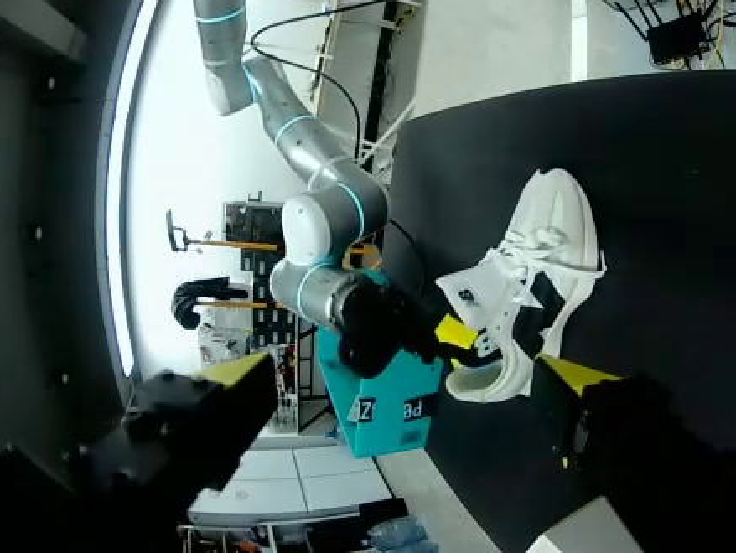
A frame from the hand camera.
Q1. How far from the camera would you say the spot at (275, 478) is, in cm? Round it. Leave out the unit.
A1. 285

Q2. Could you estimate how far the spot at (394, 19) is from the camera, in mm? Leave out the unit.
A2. 2862

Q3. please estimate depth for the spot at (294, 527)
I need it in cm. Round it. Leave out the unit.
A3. 248

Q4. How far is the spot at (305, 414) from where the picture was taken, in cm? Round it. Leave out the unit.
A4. 363

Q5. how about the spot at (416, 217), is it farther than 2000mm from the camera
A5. no

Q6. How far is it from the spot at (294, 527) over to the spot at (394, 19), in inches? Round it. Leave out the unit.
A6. 192

